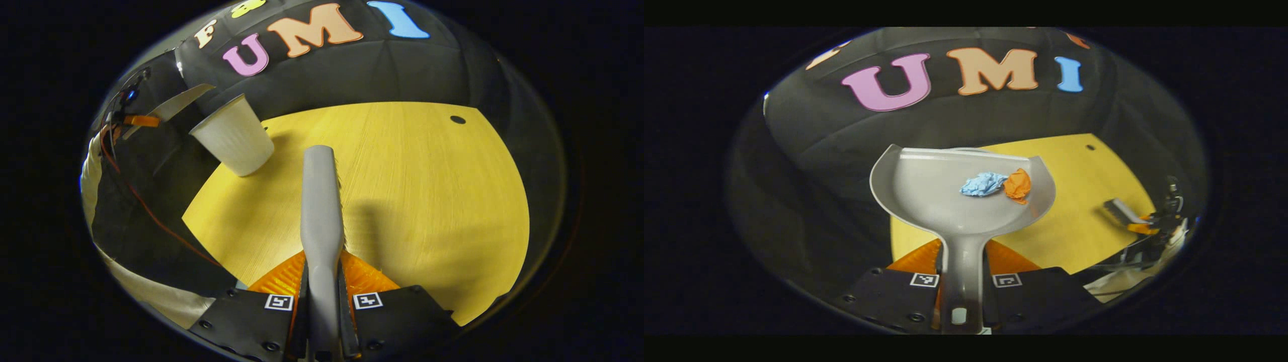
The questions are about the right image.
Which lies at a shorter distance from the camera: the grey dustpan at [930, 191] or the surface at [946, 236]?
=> the surface at [946, 236]
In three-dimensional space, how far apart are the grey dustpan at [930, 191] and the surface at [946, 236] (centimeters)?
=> 7.2 centimeters
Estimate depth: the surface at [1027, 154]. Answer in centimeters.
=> 63.7 centimeters
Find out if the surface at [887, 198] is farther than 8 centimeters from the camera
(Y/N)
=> Y
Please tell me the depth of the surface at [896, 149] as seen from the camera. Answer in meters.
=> 0.194 meters
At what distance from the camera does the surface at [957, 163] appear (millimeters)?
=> 201 millimeters
